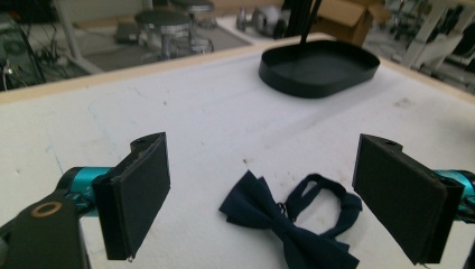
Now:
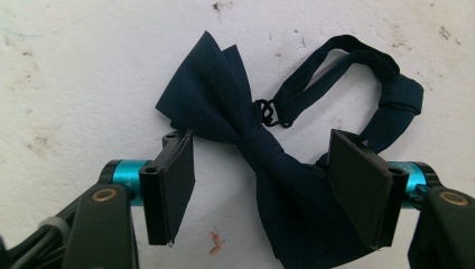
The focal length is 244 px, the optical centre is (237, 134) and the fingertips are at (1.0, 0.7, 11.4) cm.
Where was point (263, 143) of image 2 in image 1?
[285, 223]
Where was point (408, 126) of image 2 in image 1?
[359, 217]
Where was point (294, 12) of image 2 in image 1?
[285, 164]
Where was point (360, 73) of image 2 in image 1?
[326, 193]
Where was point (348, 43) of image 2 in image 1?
[317, 177]
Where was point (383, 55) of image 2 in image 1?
[336, 183]
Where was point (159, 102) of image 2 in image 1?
[221, 206]
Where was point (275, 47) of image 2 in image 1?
[279, 181]
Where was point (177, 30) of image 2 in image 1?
[225, 172]
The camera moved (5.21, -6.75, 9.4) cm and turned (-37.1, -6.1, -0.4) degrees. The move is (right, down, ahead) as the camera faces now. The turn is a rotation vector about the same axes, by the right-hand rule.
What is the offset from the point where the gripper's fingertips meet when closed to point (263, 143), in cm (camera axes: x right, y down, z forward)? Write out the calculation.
Match in image 1: (285, 223)
Lens distortion: small
With the camera's turn undone = (285, 223) rotated by (37.1, 6.1, 0.4) degrees = (312, 60)
Parallax in y = 60 − 143 = -83 px
Pixels from centre = 60 − 134 = -74 px
Depth = (focal length × move down − pixels from centre × move ahead) / parallax = (244 × (-6.75) − (-74) × 9.4) / (-83) = (-1647 − (-695.6)) / (-83) = -951.4 / (-83) = 11.5 cm
Right of the camera = (x − centre x) × depth / focal length = (263 − 237) × 11.5 / 244 = 1.2 cm
Down from the camera = (y − centre y) × depth / focal length = (143 − 134) × 11.5 / 244 = 0.4 cm
Offset = (right, down, depth) − fingertips = (1.2, 0.4, 11.5) − (1.0, 0.7, 11.4) = (0.2, -0.3, 0.1) cm
Would closing now pinch that exact spot? yes
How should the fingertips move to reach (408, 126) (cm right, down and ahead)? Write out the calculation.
Match in image 1: (359, 217)
Lens distortion: small
With the camera's turn undone = (359, 217) rotated by (37.1, 6.1, 0.4) degrees = (393, 54)
Parallax in y = 54 − 126 = -72 px
Pixels from centre = 54 − 134 = -80 px
Depth = (focal length × move down − pixels from centre × move ahead) / parallax = (244 × (-6.75) − (-80) × 9.4) / (-72) = (-1647 − (-752)) / (-72) = -895 / (-72) = 12.4 cm
Right of the camera = (x − centre x) × depth / focal length = (408 − 237) × 12.4 / 244 = 8.7 cm
Down from the camera = (y − centre y) × depth / focal length = (126 − 134) × 12.4 / 244 = -0.4 cm
Offset = (right, down, depth) − fingertips = (8.7, -0.4, 12.4) − (1.0, 0.7, 11.4) = (7.7, -1.1, 1.0) cm
Would closing now pinch that exact spot? no
